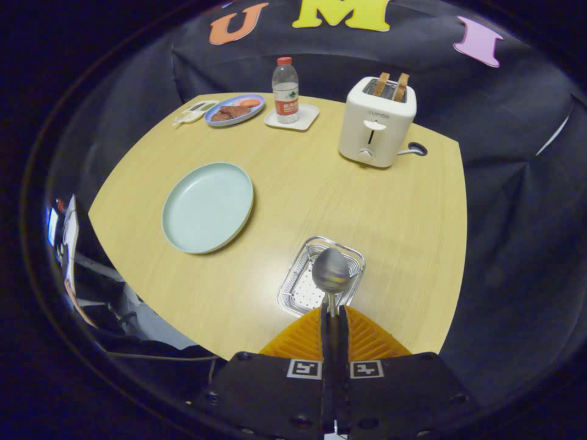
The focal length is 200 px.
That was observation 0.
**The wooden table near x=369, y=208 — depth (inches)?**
13.3

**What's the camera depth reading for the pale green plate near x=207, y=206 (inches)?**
14.5

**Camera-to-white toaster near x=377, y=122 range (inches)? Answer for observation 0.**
10.5

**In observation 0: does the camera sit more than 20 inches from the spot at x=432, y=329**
No

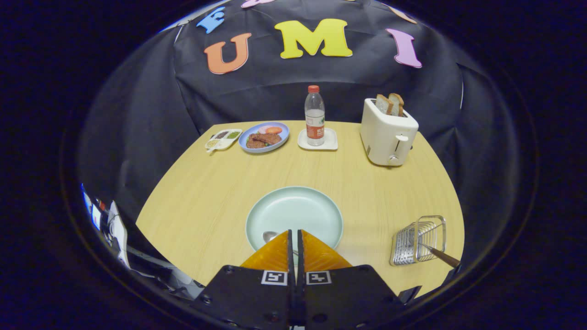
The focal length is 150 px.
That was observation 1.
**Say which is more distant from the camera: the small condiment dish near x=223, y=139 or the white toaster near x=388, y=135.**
small condiment dish

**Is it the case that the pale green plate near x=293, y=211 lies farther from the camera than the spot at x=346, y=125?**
No

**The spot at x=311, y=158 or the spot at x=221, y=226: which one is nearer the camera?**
spot at x=221, y=226

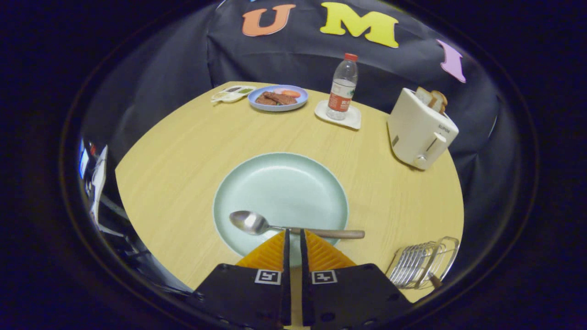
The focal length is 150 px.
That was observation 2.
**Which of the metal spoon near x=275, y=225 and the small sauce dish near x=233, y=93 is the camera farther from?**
small sauce dish

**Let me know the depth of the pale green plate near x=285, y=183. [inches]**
9.7

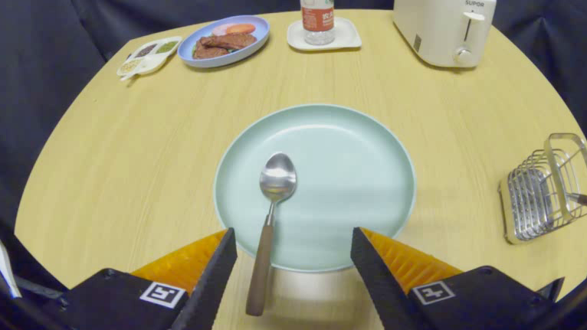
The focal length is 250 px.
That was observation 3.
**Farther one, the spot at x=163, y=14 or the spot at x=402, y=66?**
spot at x=163, y=14

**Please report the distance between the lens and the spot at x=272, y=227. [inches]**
8.6

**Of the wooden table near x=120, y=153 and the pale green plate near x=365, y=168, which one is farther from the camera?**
wooden table

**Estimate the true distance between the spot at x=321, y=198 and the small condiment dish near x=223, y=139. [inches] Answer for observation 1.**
19.6

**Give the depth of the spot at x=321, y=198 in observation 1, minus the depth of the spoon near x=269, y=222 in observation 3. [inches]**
4.2

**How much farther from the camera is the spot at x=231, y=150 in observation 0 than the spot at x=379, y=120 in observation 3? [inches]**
5.8

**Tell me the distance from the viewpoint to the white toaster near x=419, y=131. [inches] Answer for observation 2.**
8.7

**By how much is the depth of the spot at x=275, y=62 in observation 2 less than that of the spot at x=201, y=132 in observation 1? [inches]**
14.2

